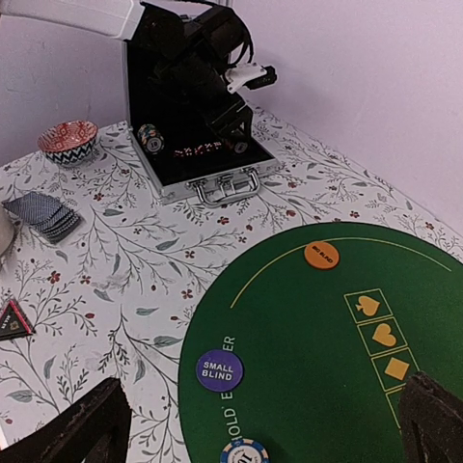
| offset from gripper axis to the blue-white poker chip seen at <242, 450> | 1.5 cm left, 17.7 cm down |
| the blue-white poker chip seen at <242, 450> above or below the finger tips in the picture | below |
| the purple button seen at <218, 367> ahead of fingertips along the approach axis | 16.0 cm |
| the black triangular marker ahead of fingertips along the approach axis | 16.2 cm |
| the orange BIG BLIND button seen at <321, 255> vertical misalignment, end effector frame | 13.2 cm down |
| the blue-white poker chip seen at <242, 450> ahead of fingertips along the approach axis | 6.8 cm |
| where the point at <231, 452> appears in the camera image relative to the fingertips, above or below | below |
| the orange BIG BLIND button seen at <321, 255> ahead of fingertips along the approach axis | 32.2 cm |
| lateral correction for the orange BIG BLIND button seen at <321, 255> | right |
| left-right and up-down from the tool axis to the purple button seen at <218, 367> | 4.2 cm left, 17.1 cm down |
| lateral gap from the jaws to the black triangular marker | 29.2 cm left |
